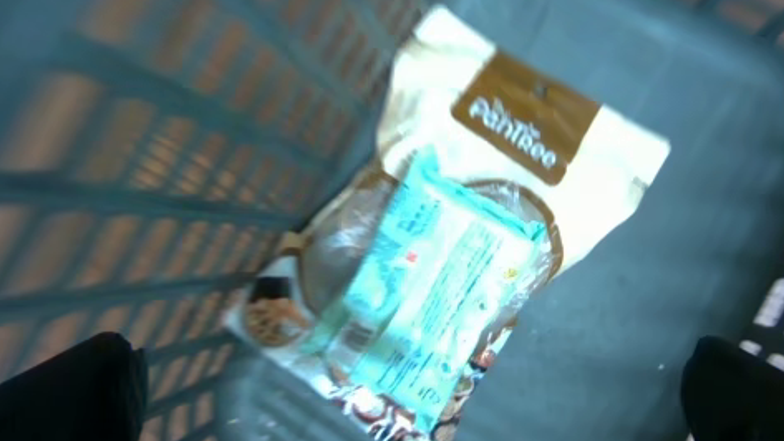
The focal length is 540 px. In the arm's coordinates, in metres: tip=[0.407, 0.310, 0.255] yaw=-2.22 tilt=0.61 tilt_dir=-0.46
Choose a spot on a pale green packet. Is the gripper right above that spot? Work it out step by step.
Pale green packet: at (425, 295)
Where the gripper would land: (438, 293)
Error right in the picture ≈ -0.007 m
Error up in the picture ≈ -0.001 m
Picture right, in the arm's axes = (cos(yaw), sin(yaw)) = (cos(-2.22), sin(-2.22)) = (-0.605, -0.797)
Picture up, in the arm's axes = (-sin(yaw), cos(yaw)) = (0.797, -0.605)
Move = error right × picture right + error up × picture up = -0.007 × (-0.605, -0.797) + (-0.001) × (0.797, -0.605) = (0.003, 0.006) m
Target = tip + move = (0.407, 0.310) + (0.003, 0.006) = (0.410, 0.316) m
Distance to move = √(0.003² + 0.006²) = 0.007 m
Lined up (within 0.02 m)? 0.007 < 0.02, so yes
